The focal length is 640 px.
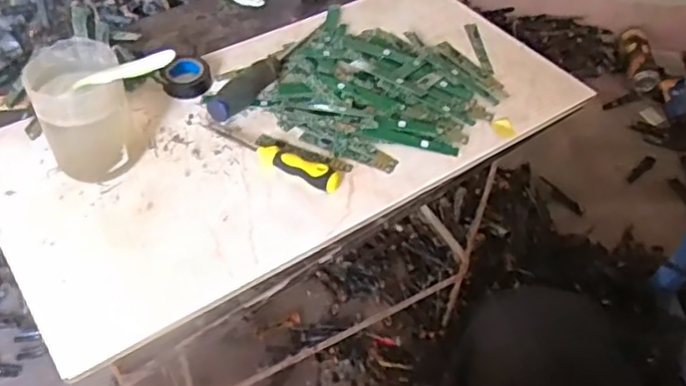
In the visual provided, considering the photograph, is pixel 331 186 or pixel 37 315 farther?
pixel 331 186

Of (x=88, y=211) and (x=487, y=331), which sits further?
(x=88, y=211)

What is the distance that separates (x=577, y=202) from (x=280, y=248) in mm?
786

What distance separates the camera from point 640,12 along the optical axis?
129.5 cm

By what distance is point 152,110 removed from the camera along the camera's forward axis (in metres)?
0.636

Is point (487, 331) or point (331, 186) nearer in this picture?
point (487, 331)

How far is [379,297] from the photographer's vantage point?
1.002 metres

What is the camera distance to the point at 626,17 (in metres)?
1.309

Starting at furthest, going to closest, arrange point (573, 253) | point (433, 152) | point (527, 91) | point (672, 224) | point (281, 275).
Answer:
point (672, 224) > point (573, 253) > point (527, 91) > point (433, 152) > point (281, 275)

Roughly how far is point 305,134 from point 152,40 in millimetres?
231

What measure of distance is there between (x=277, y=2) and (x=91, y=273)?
430 mm

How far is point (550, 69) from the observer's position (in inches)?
27.78

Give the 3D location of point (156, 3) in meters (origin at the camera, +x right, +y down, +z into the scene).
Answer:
(-0.404, -0.409, 1.378)

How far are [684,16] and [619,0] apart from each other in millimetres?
126

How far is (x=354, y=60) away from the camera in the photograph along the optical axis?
687mm

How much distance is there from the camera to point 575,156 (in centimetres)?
118.9

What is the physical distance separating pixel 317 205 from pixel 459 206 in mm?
554

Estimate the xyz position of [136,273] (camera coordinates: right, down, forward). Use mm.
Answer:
(-164, 64, 504)

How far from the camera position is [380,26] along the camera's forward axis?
2.478 ft

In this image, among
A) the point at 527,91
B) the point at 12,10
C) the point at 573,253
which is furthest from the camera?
the point at 12,10

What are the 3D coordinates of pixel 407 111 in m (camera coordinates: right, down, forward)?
(0.065, -0.082, 0.641)

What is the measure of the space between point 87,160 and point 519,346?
15.03 inches

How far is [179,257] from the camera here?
0.518m
